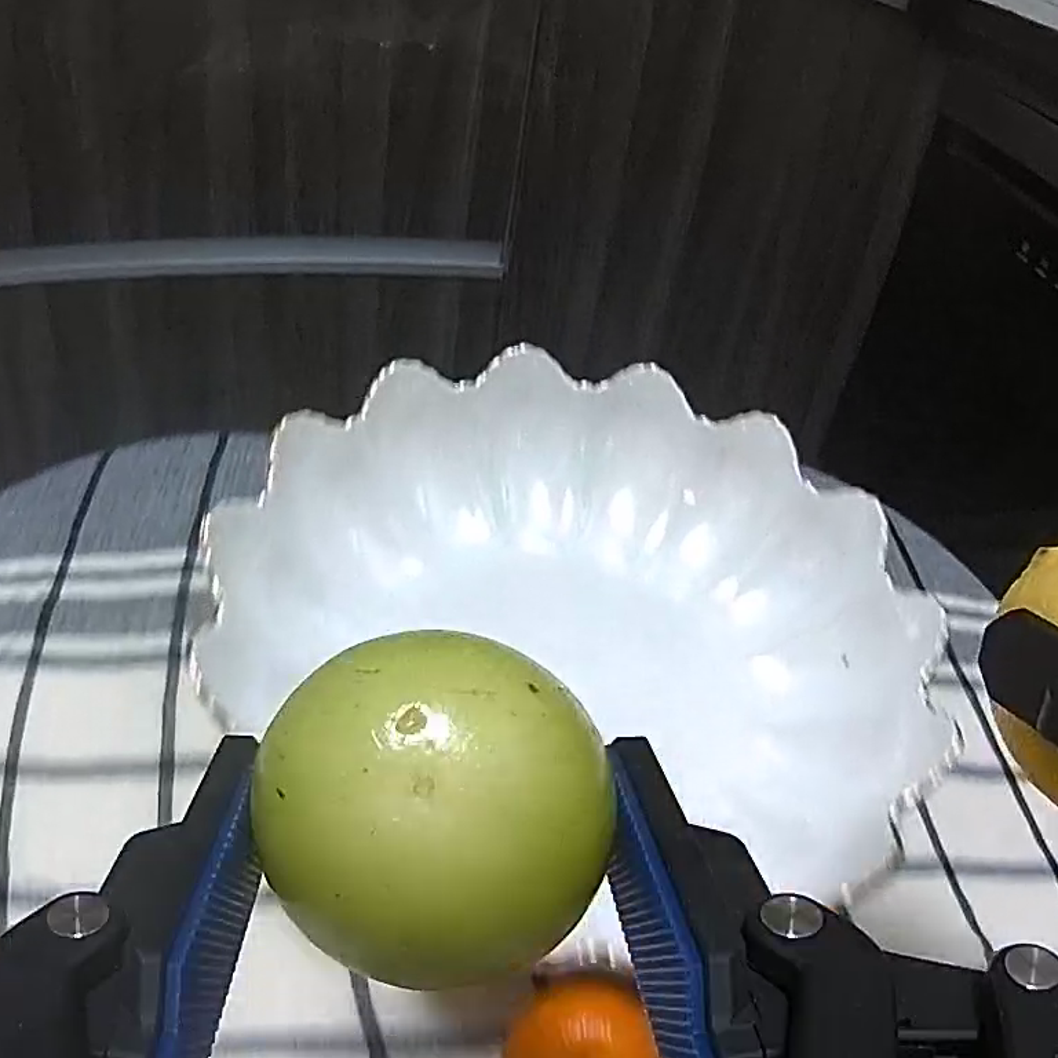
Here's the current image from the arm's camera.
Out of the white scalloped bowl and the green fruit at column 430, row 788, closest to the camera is the green fruit.
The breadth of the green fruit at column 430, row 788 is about forty-two millimetres.
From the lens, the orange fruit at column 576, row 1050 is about two hundred six millimetres away.
